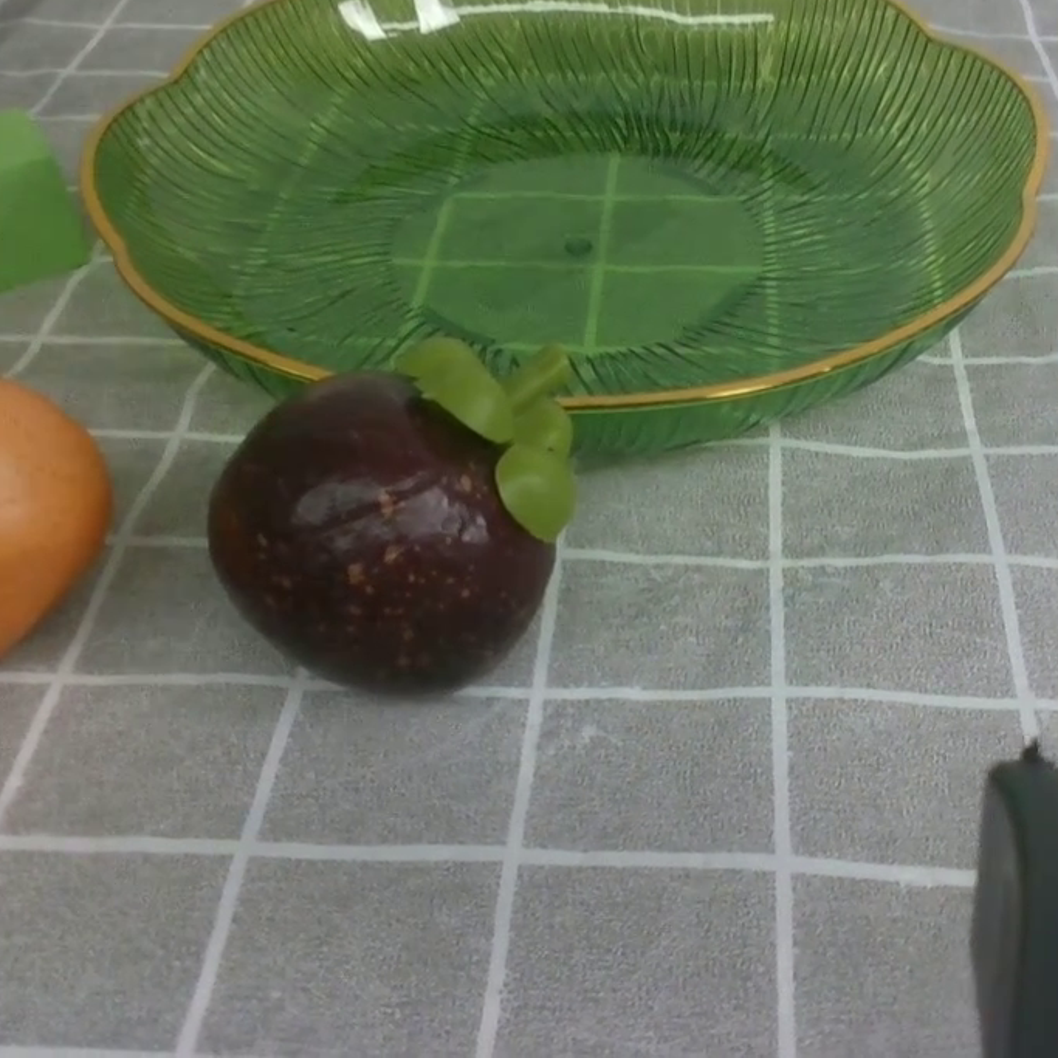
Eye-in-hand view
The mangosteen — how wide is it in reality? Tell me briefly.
Width-wise, the mangosteen comes in at 0.064 meters.
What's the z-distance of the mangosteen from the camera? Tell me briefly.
From the viewpoint of this photo, the mangosteen is 0.247 meters away.
